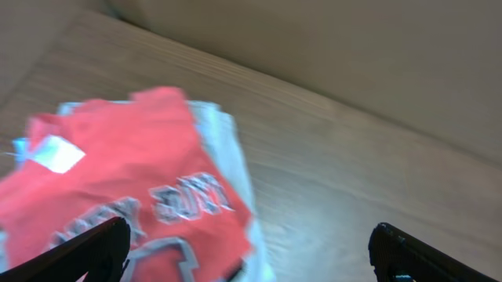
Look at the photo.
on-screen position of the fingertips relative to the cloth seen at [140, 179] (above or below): Below
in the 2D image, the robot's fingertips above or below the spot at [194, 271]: Above
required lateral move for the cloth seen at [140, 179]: Left
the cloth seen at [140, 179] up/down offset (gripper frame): Down 2.6 in
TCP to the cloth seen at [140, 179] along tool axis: 5.0 in
